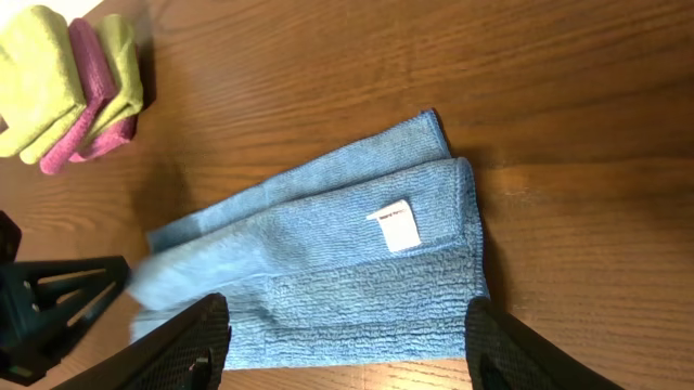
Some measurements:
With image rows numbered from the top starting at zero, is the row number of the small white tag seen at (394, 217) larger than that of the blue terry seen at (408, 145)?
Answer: yes
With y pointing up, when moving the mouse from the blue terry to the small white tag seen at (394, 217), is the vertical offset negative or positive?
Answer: negative
